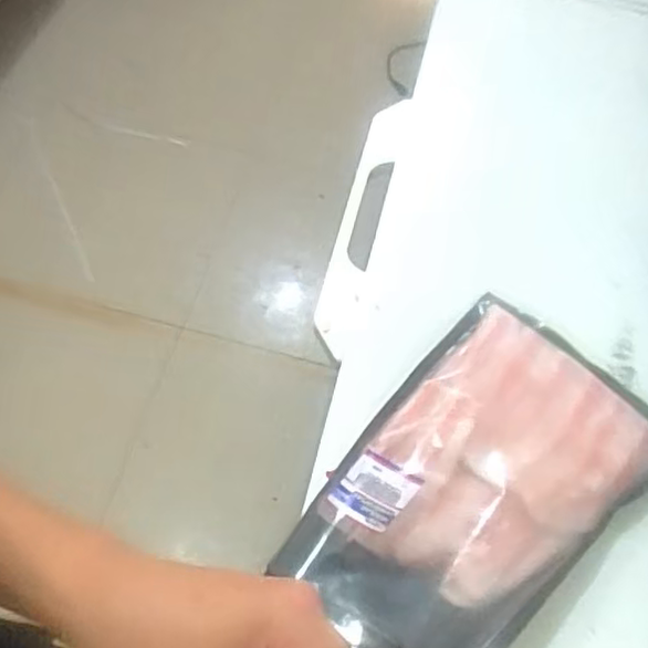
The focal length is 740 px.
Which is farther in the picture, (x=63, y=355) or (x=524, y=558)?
(x=63, y=355)

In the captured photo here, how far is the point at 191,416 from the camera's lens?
1.73 metres

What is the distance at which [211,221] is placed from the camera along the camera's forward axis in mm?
2104

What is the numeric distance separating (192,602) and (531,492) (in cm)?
28.1

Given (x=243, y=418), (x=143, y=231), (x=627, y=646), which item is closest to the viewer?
(x=627, y=646)

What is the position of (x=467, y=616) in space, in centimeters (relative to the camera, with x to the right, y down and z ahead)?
(9.4, 19.1, 47.7)

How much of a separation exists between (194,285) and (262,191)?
34.4cm

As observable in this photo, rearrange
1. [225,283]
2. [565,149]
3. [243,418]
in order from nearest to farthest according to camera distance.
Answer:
1. [565,149]
2. [243,418]
3. [225,283]

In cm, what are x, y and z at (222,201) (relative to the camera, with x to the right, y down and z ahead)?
(-28.9, -34.8, 212.4)

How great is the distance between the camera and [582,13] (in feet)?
2.85

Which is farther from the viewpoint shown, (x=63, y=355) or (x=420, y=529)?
(x=63, y=355)

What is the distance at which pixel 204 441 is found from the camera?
1.71 metres

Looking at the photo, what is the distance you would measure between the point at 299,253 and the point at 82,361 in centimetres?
59.8

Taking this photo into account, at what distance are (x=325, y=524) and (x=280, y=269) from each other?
1.41 m

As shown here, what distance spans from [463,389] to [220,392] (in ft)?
4.15

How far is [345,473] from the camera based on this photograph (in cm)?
51.7

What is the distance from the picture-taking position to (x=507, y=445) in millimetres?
522

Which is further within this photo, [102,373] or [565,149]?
[102,373]

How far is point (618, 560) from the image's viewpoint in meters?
0.52

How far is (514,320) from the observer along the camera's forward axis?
0.60m

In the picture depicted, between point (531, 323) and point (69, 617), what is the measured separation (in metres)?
0.43

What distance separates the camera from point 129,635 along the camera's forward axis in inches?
11.69

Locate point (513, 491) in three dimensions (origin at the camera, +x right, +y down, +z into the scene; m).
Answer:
(0.130, 0.115, 0.504)
